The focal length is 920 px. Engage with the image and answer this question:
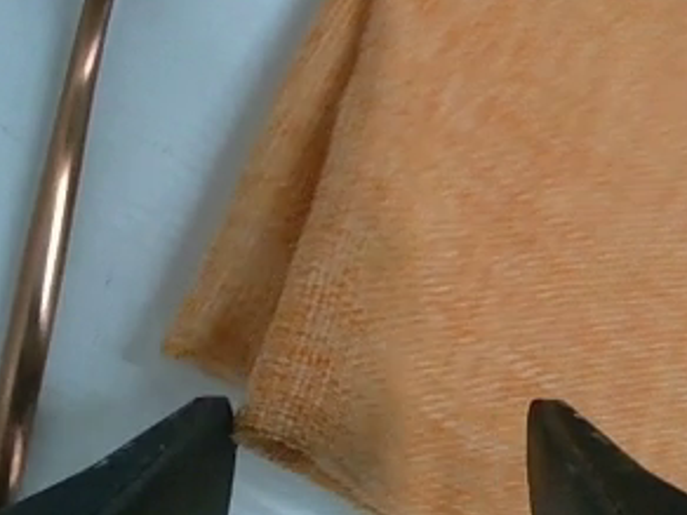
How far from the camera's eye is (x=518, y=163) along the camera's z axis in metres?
0.195

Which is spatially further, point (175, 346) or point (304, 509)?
point (304, 509)

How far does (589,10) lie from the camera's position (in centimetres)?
20.5

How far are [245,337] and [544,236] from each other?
0.071 m

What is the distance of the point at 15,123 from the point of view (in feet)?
0.565

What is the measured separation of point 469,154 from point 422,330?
3.8 cm

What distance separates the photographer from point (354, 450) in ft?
0.564

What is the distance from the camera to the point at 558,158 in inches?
7.89

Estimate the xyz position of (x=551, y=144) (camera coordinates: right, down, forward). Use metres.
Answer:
(0.046, -0.024, 0.199)

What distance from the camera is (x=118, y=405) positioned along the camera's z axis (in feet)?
0.577

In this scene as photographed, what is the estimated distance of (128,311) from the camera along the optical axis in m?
0.177

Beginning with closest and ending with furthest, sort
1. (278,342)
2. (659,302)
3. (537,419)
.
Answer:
(537,419), (278,342), (659,302)

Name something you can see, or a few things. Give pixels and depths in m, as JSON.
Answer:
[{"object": "copper fork", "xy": [71, 139], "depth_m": 0.171}]

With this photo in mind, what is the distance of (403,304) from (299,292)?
2.4 centimetres

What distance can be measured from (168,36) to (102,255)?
4.4 centimetres

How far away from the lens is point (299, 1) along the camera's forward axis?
0.627 ft

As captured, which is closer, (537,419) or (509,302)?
(537,419)

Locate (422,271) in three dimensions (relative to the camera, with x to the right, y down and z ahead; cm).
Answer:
(1.6, 0.3, 18.2)
